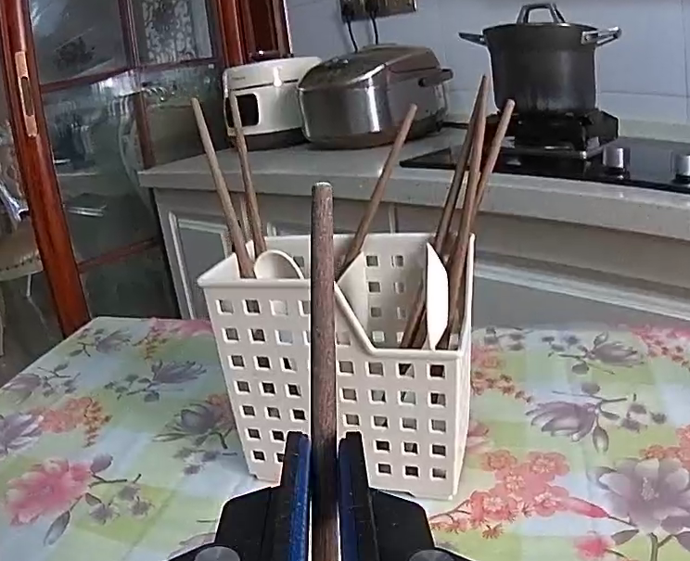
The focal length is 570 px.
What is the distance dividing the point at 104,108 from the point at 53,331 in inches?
64.49

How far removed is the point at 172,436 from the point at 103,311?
1.25 metres

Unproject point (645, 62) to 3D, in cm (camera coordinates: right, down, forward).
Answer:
(64.0, -46.9, 103.6)

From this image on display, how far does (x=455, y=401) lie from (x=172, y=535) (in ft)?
0.64

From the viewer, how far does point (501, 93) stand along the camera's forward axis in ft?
3.12

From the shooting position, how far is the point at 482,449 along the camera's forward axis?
38.3cm

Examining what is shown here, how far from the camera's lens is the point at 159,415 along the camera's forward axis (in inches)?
18.21

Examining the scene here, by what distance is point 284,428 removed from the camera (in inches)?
13.69

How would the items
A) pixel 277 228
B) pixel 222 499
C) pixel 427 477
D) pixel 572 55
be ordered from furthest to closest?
1. pixel 277 228
2. pixel 572 55
3. pixel 222 499
4. pixel 427 477

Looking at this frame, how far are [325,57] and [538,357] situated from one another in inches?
54.41

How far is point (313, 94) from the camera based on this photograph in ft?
3.92

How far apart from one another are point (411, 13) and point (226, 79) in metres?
0.51

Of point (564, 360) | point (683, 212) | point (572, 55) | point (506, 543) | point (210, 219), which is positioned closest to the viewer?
point (506, 543)

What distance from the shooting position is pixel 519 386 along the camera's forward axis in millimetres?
453

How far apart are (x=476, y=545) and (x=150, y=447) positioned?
0.856ft

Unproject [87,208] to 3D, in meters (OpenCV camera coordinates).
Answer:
(-0.710, -0.208, 1.468)

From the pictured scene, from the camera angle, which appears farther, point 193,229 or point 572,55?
point 193,229

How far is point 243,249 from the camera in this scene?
1.192ft

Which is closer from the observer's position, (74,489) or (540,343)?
(74,489)

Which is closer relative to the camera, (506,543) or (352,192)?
(506,543)

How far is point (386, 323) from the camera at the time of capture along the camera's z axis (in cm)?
38.6

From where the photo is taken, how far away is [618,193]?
64.7 cm

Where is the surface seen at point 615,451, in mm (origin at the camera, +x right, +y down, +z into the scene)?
(190, 116, 356)
